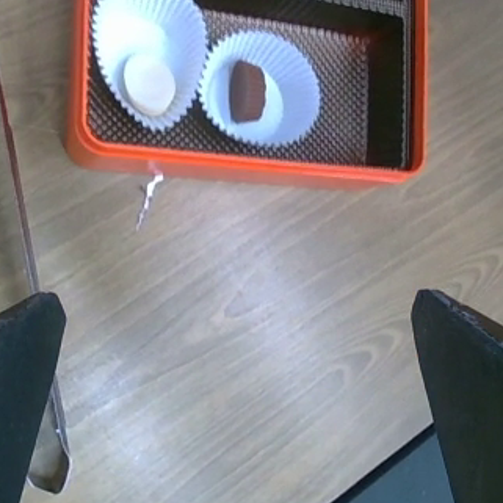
Would the horizontal pixel coordinate of the centre be larger than that of the white paper cup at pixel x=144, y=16?
A) no B) yes
=> B) yes
With the camera's rightward direction counted as positive, is the sideways correction the gripper needs to line up with the white paper cup negative or positive?
A) negative B) positive
=> A) negative
